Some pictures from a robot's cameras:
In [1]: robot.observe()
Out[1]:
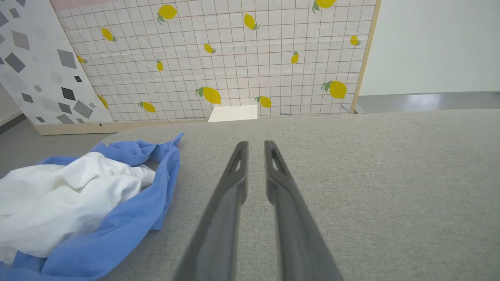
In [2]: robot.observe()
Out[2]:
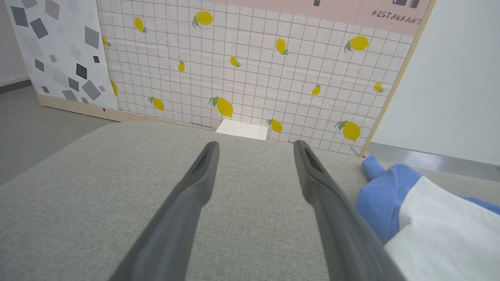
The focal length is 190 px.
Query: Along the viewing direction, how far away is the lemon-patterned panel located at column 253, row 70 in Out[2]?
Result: 79.7cm
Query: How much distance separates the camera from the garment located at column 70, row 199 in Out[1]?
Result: 19.6cm
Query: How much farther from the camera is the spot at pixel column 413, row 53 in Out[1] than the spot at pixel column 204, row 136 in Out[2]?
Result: 55.2cm
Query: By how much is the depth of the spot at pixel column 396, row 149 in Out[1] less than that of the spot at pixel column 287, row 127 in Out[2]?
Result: 59.4cm
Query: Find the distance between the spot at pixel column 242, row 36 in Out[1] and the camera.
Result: 76.0cm
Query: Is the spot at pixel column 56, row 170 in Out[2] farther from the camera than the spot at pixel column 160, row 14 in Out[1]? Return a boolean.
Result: false
